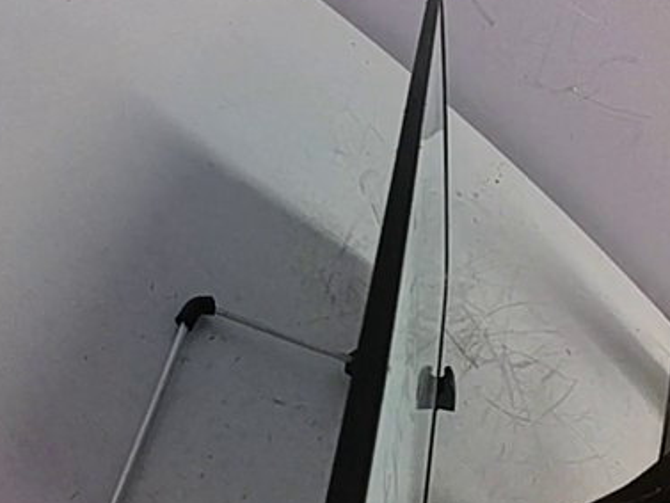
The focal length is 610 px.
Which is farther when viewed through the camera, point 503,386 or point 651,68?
point 651,68

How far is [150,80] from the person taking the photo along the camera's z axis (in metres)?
0.454

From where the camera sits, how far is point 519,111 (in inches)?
27.73

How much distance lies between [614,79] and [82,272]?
598 mm

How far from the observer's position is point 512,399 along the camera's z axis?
16.61 inches

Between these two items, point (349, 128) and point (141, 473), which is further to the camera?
point (349, 128)

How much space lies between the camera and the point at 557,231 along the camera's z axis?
2.090ft

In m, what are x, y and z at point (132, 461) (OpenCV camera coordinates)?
(-0.095, 0.097, 0.260)

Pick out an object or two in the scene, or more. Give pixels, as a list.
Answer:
- wire stand [146, 434]

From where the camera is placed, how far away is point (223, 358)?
1.064 feet

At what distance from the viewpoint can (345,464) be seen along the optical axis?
0.286 feet

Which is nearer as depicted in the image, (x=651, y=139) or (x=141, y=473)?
(x=141, y=473)

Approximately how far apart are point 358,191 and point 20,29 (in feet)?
1.013

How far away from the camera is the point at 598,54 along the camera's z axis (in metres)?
0.630

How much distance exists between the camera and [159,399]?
28.9cm

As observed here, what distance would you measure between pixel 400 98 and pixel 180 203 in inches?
13.80

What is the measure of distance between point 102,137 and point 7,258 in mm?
126

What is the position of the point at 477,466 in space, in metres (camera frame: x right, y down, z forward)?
(0.090, 0.137, 0.362)
